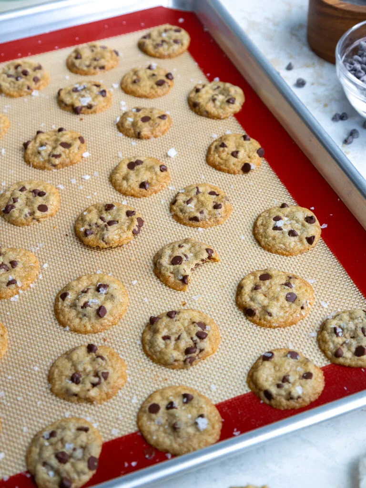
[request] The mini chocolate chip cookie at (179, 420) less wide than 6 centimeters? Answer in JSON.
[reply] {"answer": true}
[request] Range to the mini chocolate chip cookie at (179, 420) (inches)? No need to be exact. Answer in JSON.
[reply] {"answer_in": 17}
